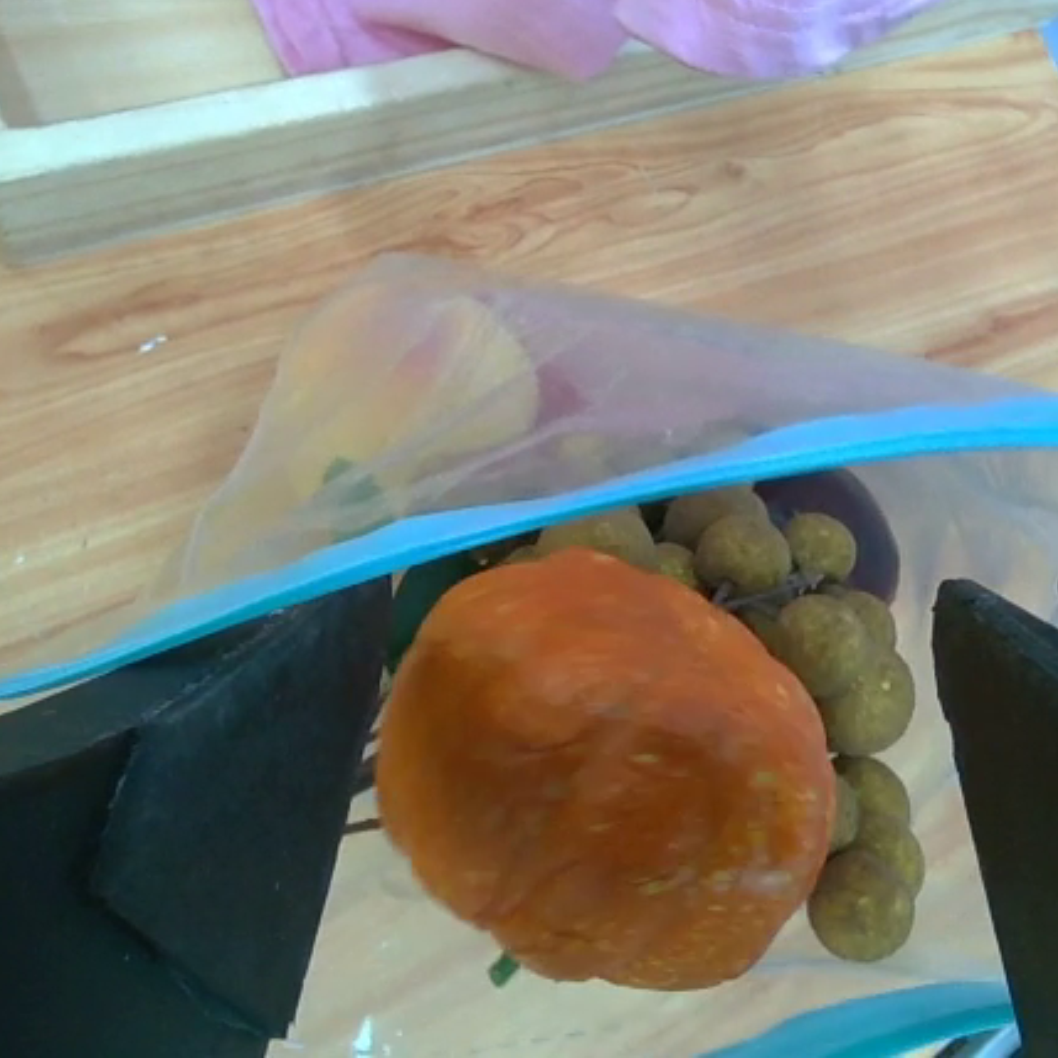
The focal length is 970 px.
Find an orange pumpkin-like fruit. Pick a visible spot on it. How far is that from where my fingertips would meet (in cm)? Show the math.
Where the fingertips would meet: pixel (658, 594), depth ~ 14.9 cm
Orange pumpkin-like fruit: pixel (607, 780), depth ~ 13.6 cm
Ahead = object depth - fingertip depth = 13.6 - 14.9 = -1.3 cm
Right of the fingertips ~ -0.7 cm
Down from the fingertips ~ 2.5 cm
Straight-line distance = sqrt(ahead**2 + right**2 + down**2) = sqrt((-1.3)**2 + (-0.7)**2 + 2.5**2) = 2.9 cm
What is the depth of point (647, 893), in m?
0.137
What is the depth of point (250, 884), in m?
0.101
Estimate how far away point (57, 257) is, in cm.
31.5
